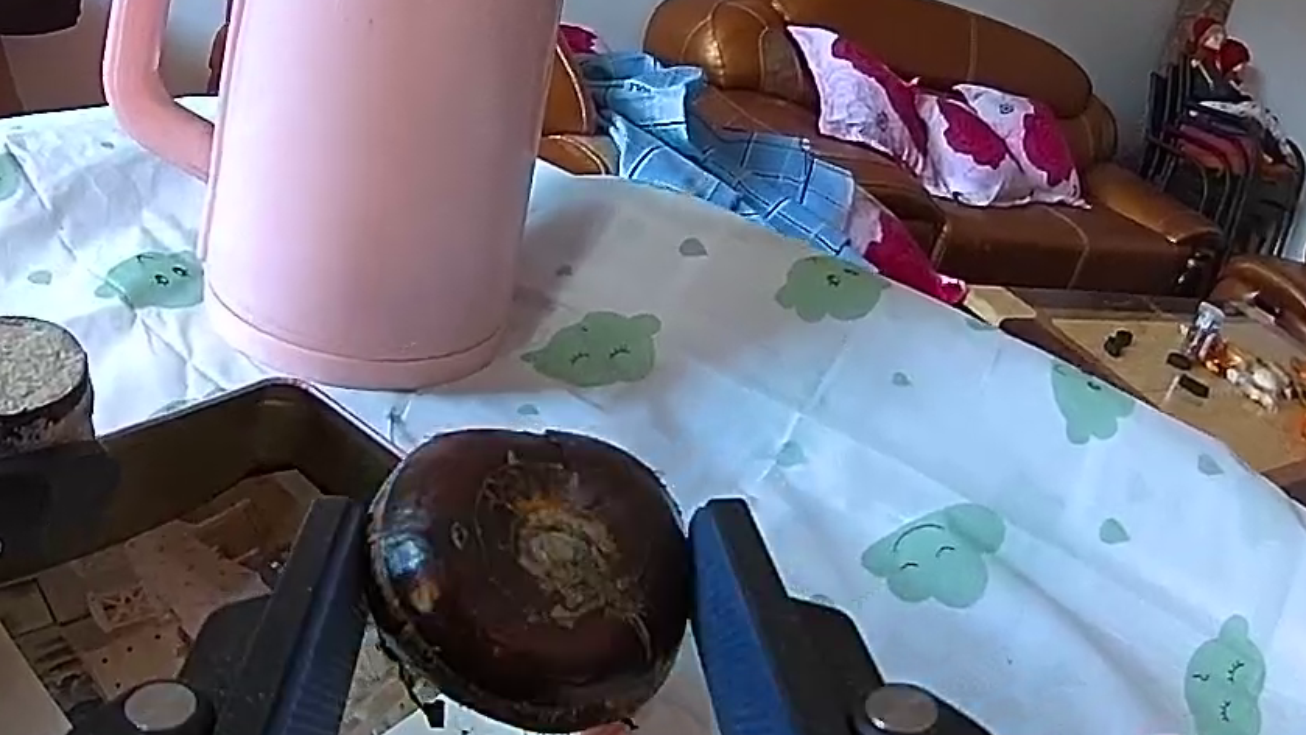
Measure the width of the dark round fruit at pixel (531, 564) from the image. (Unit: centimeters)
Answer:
About 4 cm.
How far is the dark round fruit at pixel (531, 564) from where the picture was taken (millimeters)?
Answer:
About 107 mm from the camera.
